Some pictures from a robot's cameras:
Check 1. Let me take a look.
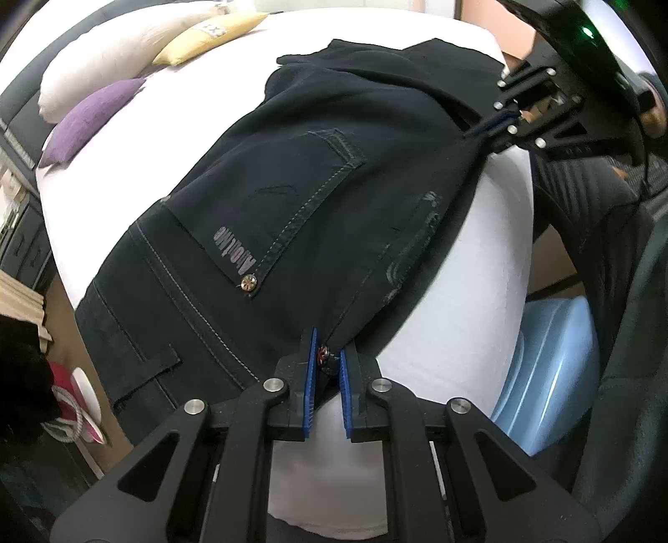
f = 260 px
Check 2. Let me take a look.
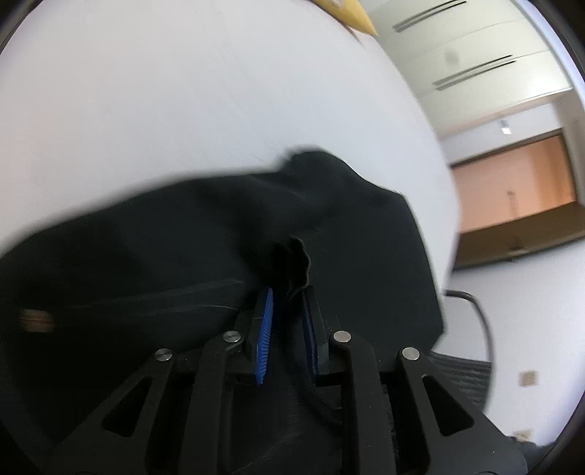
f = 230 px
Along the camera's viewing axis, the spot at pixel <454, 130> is 170.6 centimeters out.
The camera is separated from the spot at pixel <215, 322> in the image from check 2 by 9.8 centimeters.
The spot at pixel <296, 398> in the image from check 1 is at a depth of 7.7 centimeters.
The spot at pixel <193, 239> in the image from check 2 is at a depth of 10.5 centimeters.
